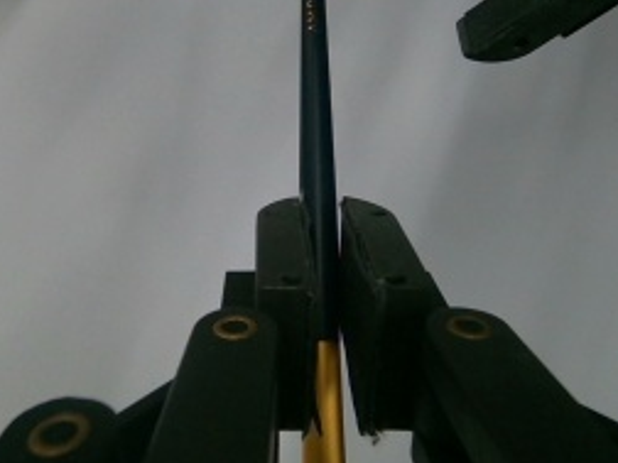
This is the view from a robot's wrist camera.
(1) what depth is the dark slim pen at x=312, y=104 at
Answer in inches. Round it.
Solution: 4 inches
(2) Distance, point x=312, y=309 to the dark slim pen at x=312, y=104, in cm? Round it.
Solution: 4 centimetres
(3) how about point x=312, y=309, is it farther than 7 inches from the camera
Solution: no
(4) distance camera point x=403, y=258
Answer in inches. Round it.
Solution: 3 inches
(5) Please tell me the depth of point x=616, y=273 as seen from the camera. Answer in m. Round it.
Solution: 0.21 metres
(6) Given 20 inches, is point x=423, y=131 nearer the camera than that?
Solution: yes
